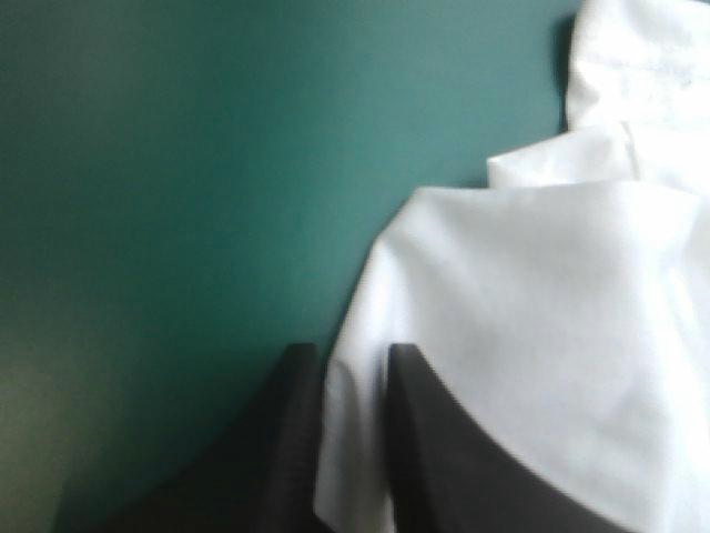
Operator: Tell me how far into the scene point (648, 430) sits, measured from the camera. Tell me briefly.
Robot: The camera's distance to point (648, 430) comes out to 0.127m.
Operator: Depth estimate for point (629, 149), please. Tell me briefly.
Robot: Point (629, 149) lies at roughly 0.147m from the camera.
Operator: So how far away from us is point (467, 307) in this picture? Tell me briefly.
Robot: The estimated depth of point (467, 307) from the camera is 0.125m.
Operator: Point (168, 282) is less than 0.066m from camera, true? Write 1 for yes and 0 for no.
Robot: 0
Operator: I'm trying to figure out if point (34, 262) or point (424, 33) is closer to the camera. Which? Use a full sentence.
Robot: Weighing point (34, 262) against point (424, 33) for camera distance, the nearer is point (34, 262).
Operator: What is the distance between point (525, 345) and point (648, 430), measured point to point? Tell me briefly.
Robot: As the crow flies, point (525, 345) to point (648, 430) is 0.035m.
